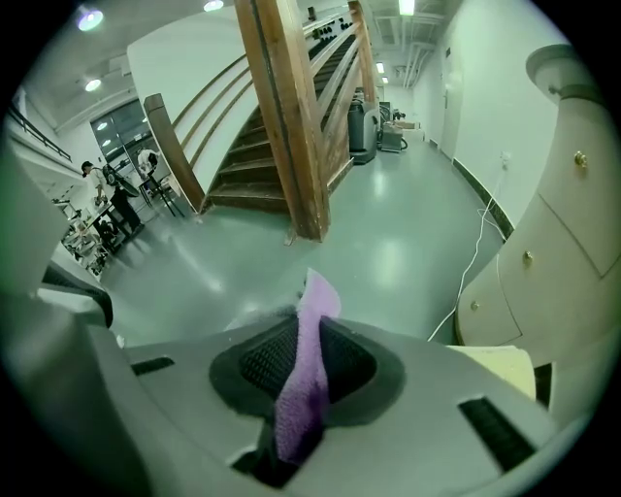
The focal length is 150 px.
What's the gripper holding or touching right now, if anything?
It has a piece of purple, fuzzy-looking cloth at its jaws.

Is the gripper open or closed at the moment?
It looks closed, or nearly so, with the dark tips close together.

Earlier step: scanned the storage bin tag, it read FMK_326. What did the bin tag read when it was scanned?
FMK_326

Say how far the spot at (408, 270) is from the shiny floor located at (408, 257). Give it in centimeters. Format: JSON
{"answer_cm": 7.4}

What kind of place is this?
indoor workspace with a staircase

